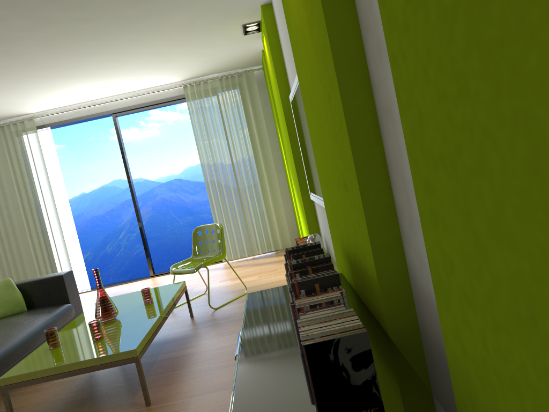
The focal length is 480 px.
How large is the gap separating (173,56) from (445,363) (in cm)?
478

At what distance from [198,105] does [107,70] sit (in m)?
1.58

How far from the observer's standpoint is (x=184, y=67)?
232 inches

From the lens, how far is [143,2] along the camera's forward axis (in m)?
3.64

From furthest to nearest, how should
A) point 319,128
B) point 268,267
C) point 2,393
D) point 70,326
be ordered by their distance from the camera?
1. point 268,267
2. point 70,326
3. point 2,393
4. point 319,128

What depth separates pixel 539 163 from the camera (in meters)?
0.49

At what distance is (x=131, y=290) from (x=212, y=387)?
3.86 metres

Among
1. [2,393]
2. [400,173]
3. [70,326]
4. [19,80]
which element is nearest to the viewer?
[400,173]

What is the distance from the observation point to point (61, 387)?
11.0 feet

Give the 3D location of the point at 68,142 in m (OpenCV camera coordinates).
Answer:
(-5.28, -1.63, 12.22)

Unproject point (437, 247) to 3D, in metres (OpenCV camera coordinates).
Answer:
(0.30, 0.07, 0.87)

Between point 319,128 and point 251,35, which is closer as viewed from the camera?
point 319,128

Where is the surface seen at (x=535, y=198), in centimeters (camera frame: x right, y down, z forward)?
(28, -1, 51)

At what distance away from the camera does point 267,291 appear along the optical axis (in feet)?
7.99

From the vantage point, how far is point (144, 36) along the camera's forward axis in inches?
174

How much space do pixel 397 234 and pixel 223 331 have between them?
8.50 feet

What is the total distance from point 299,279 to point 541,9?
1364mm

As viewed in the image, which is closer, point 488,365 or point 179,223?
point 488,365

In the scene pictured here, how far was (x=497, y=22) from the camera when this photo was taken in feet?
1.67

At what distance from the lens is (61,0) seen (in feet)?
10.8

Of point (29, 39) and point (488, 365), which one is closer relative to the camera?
point (488, 365)

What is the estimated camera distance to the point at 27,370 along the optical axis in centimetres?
275

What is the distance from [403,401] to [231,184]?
573cm
